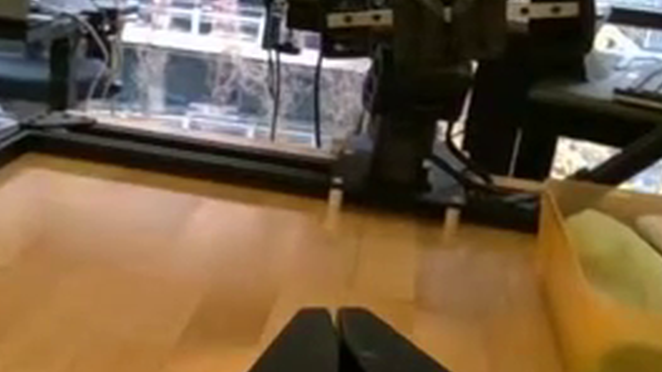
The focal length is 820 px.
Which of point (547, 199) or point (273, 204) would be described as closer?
point (547, 199)

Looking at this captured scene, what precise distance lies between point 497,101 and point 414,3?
61.5 cm

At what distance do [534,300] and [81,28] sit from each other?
1896 millimetres

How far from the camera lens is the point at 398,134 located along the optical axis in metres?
0.752

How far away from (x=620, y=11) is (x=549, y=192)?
9.773 ft

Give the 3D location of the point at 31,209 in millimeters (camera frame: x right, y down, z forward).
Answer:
(-242, 19, 638)

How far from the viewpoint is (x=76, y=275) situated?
542mm

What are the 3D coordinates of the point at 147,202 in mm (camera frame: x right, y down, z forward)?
(-160, 14, 695)

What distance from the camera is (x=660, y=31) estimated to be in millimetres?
3389

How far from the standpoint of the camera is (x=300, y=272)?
603mm

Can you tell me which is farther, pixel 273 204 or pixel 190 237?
pixel 273 204

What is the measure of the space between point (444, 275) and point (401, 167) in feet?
0.495

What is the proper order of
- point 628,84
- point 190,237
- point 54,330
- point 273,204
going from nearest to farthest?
point 54,330, point 190,237, point 273,204, point 628,84

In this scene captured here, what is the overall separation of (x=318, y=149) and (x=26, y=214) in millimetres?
339

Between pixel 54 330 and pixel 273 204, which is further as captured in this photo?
pixel 273 204

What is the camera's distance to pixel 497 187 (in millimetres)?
810

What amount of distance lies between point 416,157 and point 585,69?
508 millimetres

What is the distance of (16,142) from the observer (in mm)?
760

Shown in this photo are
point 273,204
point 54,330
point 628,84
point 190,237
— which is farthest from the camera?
point 628,84

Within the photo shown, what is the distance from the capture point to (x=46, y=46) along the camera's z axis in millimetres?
2215

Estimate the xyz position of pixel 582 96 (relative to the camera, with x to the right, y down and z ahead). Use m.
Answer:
(0.320, -0.114, 1.084)

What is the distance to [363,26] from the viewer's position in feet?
1.983

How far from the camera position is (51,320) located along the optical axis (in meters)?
0.477
